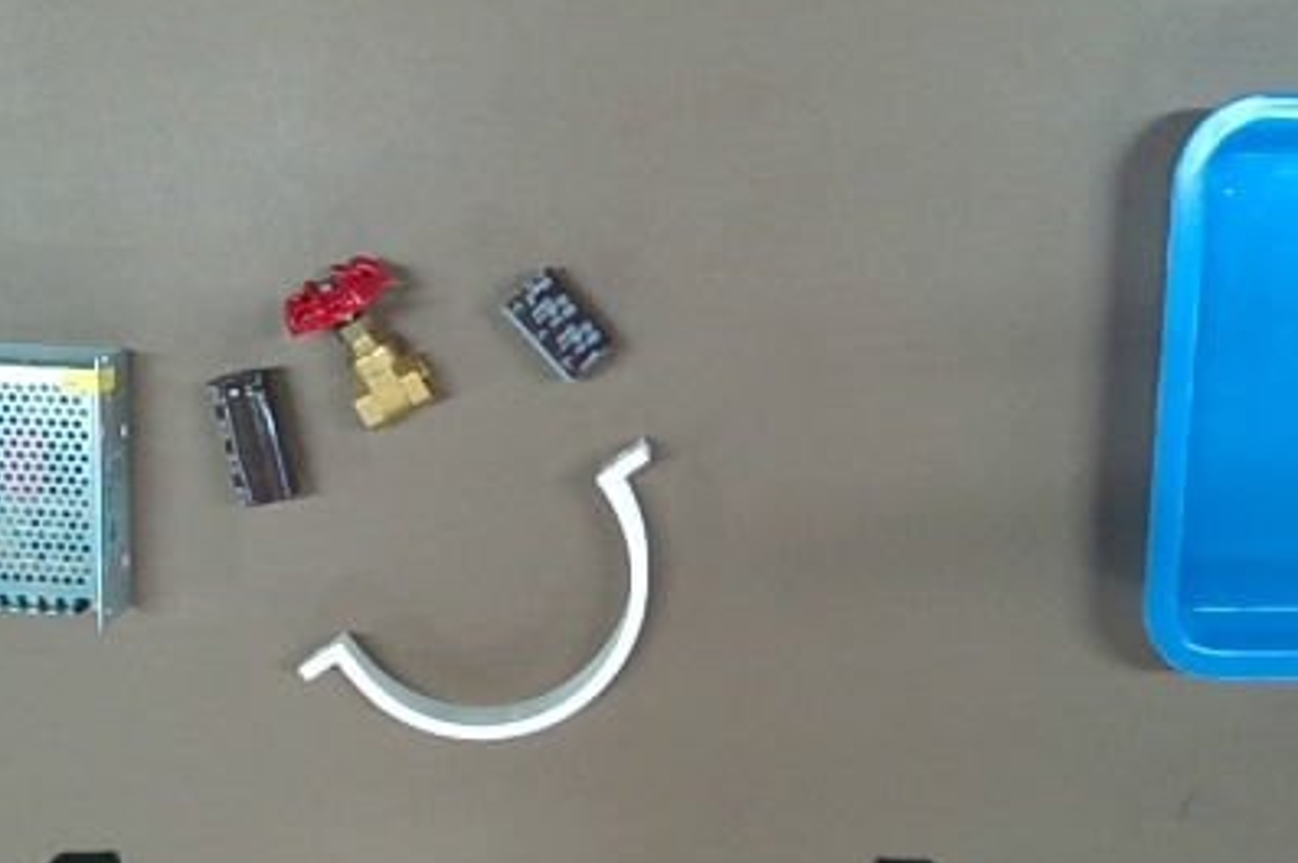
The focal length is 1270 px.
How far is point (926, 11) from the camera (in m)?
0.568
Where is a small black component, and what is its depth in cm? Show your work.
Location: (547, 312)
Opposite edges: (523, 284), (594, 370)
Apparent size = √((594 − 523)² + (370 − 284)²) = 112 px
Real size ≈ 5.1 cm
Depth = focal length × real size / apparent size = 1270 × 5.1 / 112 = 57.8 cm
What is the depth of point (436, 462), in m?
0.614
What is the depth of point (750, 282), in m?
0.593
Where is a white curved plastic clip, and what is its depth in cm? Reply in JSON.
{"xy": [429, 714], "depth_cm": 62.0}
